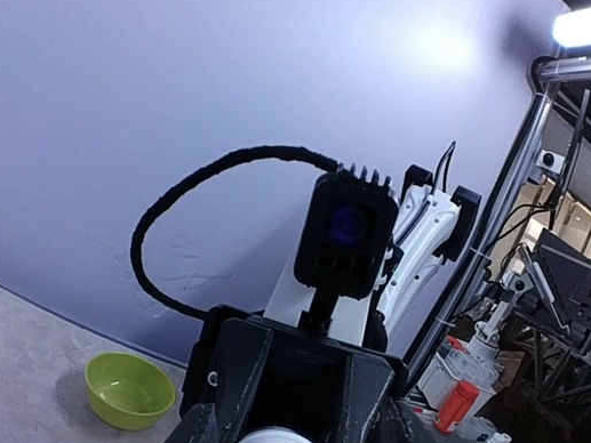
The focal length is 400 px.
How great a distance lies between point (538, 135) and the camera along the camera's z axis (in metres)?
0.663

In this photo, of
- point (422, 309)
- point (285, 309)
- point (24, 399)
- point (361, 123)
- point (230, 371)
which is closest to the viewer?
point (230, 371)

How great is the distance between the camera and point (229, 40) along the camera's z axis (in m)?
0.569

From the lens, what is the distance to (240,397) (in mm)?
122

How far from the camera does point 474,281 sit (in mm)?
705

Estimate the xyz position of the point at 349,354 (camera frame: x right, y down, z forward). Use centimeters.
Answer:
(2.3, 5.6, 16.3)

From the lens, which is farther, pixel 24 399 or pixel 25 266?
pixel 25 266

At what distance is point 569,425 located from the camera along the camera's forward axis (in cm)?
227.9

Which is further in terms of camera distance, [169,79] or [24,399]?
[169,79]

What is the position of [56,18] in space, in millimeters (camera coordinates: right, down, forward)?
(-385, -327, 516)

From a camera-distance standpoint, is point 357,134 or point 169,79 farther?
point 357,134

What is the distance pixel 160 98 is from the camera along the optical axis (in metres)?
0.575

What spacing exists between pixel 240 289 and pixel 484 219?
0.460 meters

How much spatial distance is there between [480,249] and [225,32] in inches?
22.82

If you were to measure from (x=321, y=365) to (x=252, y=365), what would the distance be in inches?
1.55

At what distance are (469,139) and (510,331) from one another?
3.701m

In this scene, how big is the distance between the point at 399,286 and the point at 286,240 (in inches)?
12.27

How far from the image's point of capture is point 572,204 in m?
3.696

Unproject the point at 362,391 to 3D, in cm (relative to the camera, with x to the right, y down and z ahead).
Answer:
(2.5, 6.3, 14.0)

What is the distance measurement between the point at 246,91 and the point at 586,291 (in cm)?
382.8

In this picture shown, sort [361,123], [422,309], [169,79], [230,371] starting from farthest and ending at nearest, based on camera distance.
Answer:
1. [422,309]
2. [361,123]
3. [169,79]
4. [230,371]

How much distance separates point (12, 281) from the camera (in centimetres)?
59.7

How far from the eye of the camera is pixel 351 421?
0.122m
